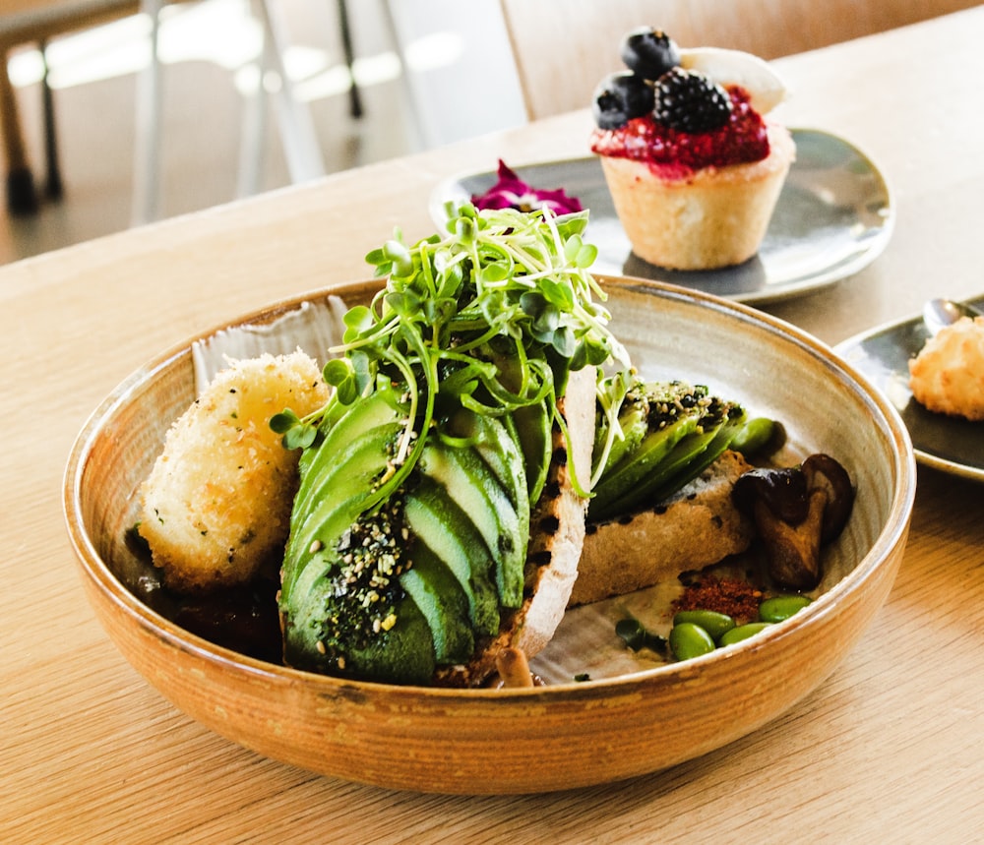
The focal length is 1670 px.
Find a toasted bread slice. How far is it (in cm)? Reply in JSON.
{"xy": [665, 537], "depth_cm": 45.4}
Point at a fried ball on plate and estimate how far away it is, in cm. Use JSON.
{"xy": [227, 475], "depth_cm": 44.1}
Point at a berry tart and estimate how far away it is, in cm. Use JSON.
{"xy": [691, 150], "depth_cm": 63.0}
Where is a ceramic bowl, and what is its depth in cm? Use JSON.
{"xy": [560, 708], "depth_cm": 35.8}
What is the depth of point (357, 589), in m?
0.39
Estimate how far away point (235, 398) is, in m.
0.46
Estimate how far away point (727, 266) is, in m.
0.65
